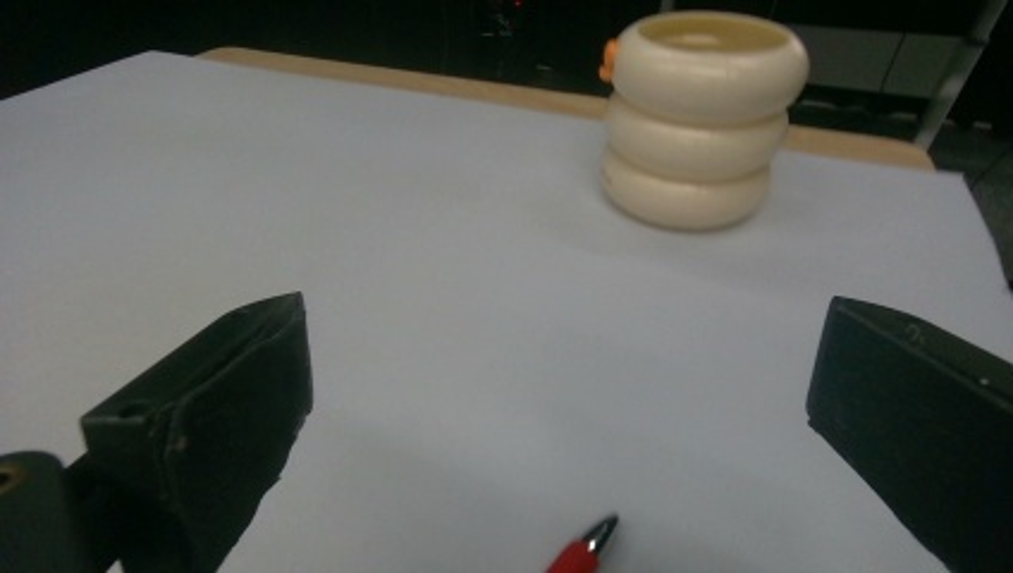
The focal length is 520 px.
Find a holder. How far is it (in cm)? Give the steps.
Position in the image: (703, 115)
Edges: (608, 120), (787, 120)
Apparent size = 787 - 608 = 179 px
Actual size ≈ 9.4 cm
Distance = focal length × actual size / apparent size = 520 × 9.4 / 179 = 27.3 cm
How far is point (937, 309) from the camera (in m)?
0.256
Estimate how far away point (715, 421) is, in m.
0.211
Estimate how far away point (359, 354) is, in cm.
24.2
